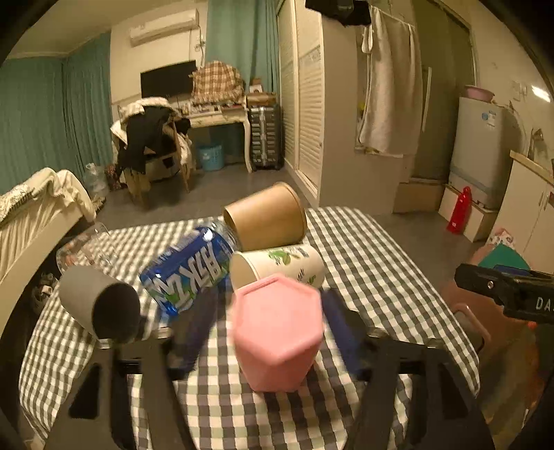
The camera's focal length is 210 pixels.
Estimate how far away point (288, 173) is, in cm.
215.8
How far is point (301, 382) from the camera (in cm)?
13.1
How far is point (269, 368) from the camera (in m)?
0.088
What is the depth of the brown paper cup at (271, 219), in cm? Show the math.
Actual size ≈ 8.9 cm
Edge pixels: (236, 236), (302, 206)
Size in pixels = √((302 − 236)² + (236 − 206)²) = 72 px
Depth = focal length × actual size ÷ size in pixels = 210 × 8.9 ÷ 72 = 26.0 cm
